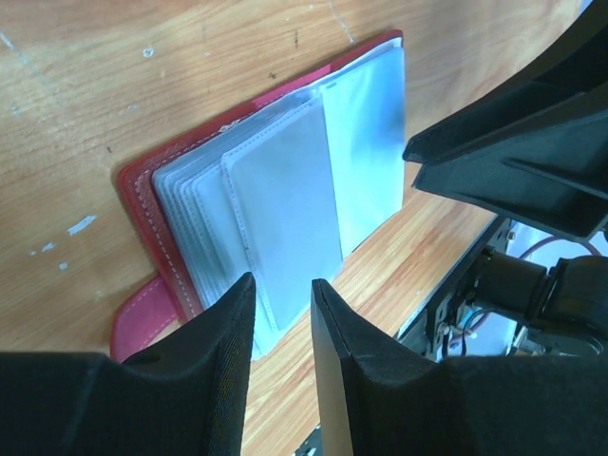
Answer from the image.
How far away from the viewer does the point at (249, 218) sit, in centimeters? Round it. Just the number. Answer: 15
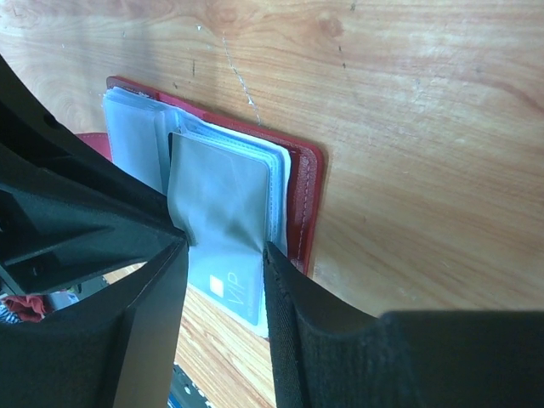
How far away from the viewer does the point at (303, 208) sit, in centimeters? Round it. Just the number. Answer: 13
